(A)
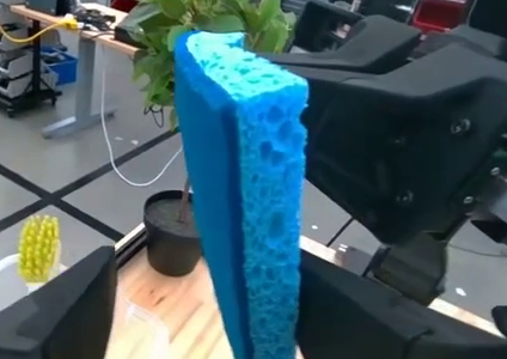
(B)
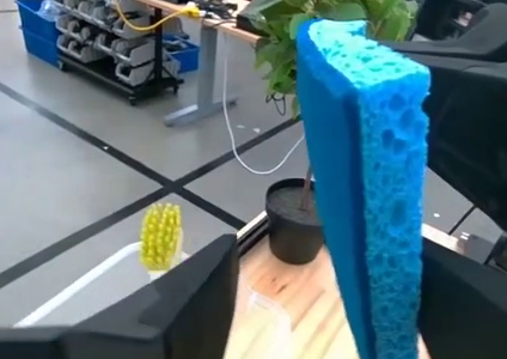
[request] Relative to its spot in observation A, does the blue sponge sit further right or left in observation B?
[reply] right
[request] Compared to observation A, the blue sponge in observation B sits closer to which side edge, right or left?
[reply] right
